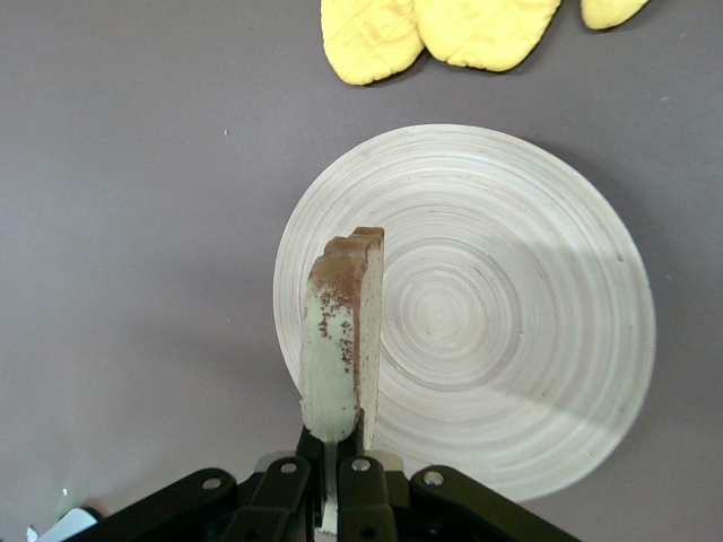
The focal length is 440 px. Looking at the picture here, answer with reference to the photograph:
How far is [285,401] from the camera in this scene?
0.483 metres

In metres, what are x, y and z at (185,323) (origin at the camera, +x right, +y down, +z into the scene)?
(-0.218, 0.062, 0.533)

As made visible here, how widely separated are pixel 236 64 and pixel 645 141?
1.183 ft

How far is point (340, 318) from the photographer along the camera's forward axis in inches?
5.38

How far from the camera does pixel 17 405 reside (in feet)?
2.600

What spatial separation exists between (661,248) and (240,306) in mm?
394

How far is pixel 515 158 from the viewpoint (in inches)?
11.54

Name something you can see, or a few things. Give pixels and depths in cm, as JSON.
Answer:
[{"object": "toast", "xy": [339, 339], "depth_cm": 13.6}, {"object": "ringed plate", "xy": [508, 316], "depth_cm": 33.6}]

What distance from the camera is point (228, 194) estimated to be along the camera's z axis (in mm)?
462

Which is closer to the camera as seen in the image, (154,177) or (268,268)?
(268,268)

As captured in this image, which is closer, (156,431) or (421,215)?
(421,215)

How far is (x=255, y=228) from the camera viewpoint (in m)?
0.453

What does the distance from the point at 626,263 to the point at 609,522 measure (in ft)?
0.724

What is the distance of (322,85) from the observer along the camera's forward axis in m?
0.388

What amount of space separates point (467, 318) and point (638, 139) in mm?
174

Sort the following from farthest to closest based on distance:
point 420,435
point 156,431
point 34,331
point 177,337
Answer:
point 34,331 > point 156,431 > point 177,337 > point 420,435

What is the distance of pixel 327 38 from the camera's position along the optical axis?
35.8 centimetres

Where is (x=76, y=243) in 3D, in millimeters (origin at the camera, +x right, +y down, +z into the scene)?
(-405, -41, 610)
